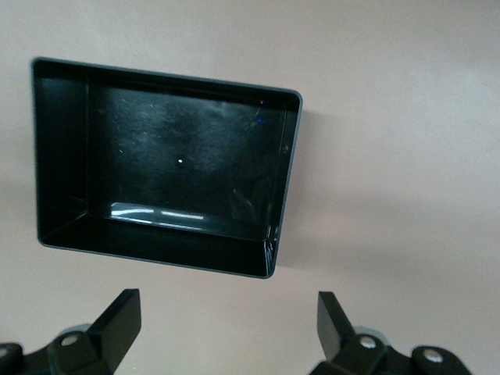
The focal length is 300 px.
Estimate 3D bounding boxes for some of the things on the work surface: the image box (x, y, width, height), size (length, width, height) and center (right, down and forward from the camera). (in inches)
1. black plastic bin: [32, 59, 270, 218], [12.9, 9.6, 3.5], [-4.4, -1.0, 16.9] in

